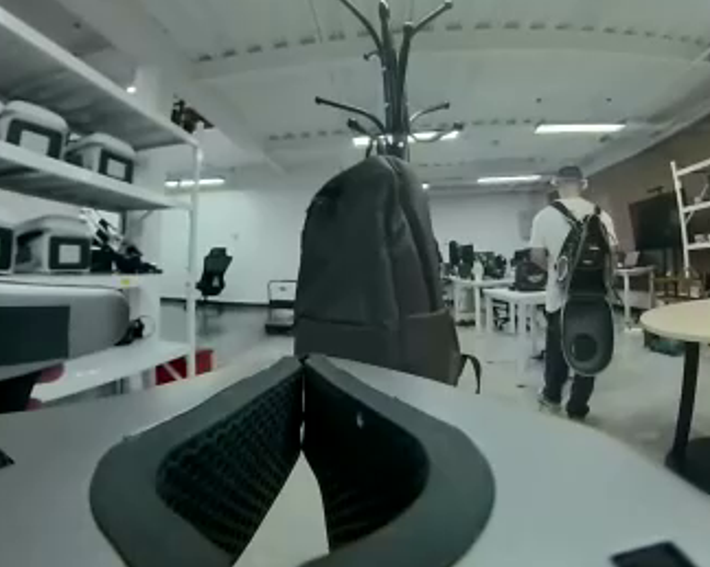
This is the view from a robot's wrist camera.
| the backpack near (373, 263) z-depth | 0.5 m. |
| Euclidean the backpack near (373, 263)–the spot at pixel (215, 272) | 4.9 m. |
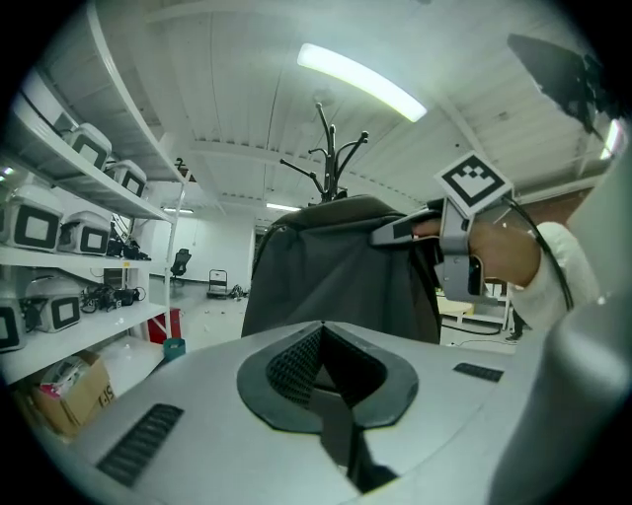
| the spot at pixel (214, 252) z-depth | 4.0 m. |
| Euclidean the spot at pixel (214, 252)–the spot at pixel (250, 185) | 2.4 m. |
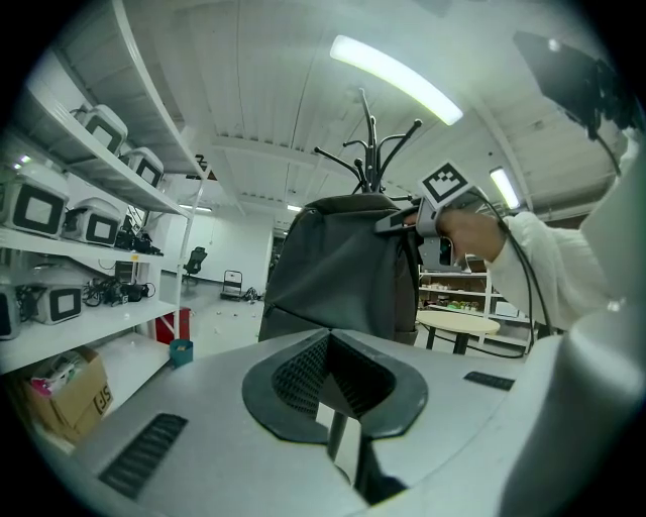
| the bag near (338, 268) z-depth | 0.3 m. |
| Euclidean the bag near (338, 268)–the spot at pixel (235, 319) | 3.0 m. |
